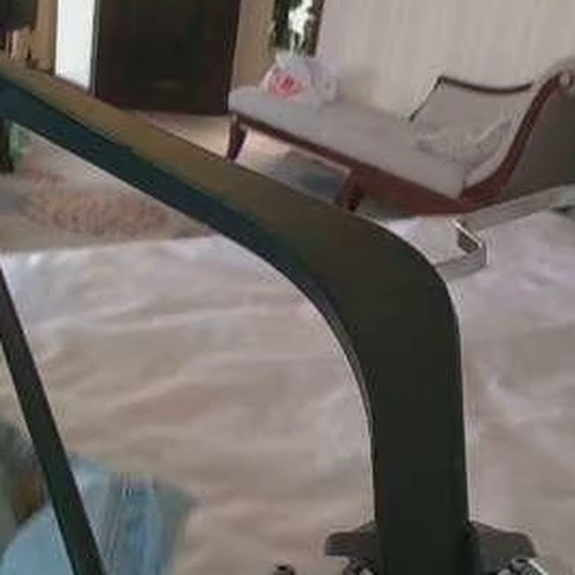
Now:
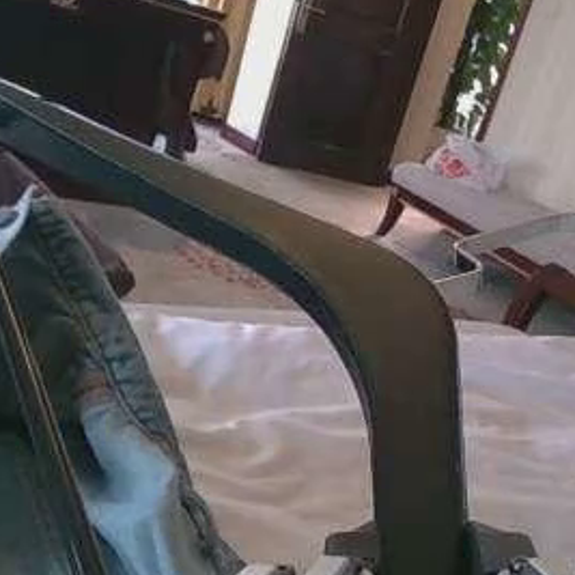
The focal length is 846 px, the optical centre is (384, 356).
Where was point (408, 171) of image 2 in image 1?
[244, 96]
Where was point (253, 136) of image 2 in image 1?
[84, 84]
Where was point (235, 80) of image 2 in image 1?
[55, 28]
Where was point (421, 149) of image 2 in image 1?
[256, 72]
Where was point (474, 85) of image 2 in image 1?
out of view
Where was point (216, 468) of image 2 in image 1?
[5, 371]
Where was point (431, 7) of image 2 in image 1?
out of view
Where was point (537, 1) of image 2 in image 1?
out of view
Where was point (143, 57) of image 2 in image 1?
out of view
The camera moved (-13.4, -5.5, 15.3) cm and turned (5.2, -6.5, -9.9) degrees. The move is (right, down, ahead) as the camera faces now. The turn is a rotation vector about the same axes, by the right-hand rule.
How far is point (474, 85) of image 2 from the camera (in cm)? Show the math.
Same point in image 1: out of view, so can't triangulate
Depth ≈ 570.4 cm
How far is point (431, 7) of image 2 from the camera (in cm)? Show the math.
Same point in image 1: out of view, so can't triangulate
Depth ≈ 490.1 cm
